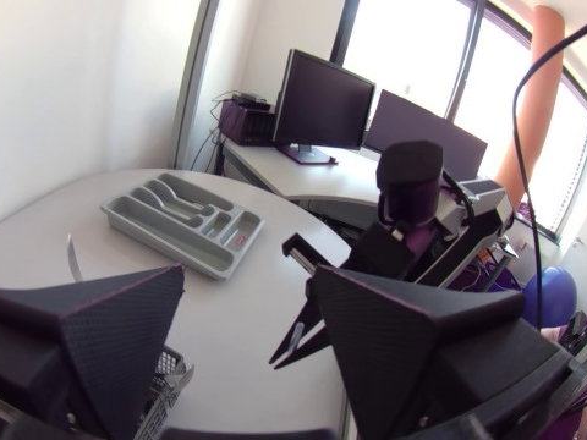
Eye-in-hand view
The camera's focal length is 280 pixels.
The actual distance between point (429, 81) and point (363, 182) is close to 1.4 metres.
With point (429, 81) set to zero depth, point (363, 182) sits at -0.5 metres.
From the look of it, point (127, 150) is 0.9 metres from the camera.
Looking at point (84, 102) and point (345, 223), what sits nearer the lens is point (84, 102).
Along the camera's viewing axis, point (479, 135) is 2.1 metres out.
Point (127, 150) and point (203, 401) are 1.0 metres apart.
